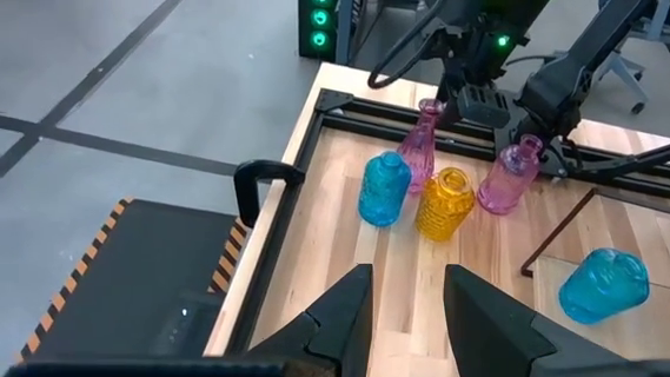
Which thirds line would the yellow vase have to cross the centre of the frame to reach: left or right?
Left.

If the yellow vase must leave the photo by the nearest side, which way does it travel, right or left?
Right.

